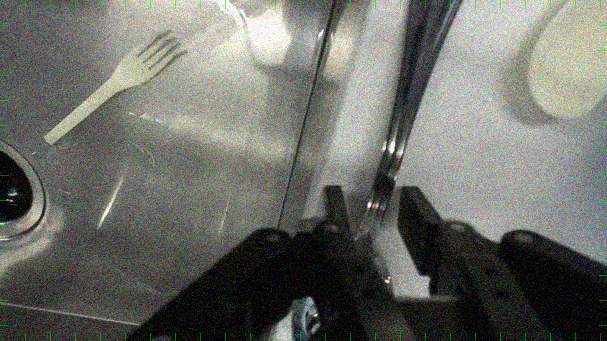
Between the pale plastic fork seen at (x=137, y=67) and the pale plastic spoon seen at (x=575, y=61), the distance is 29 cm.
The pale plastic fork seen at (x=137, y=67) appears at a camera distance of 31 cm.
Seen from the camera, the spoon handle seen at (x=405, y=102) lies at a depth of 16 cm.
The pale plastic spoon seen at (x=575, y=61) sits 14 cm from the camera.
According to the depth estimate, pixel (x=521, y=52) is 15 cm from the camera.
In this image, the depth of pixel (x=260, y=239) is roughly 12 cm.
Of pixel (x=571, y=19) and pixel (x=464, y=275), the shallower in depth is pixel (x=464, y=275).
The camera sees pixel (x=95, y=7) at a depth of 29 cm.
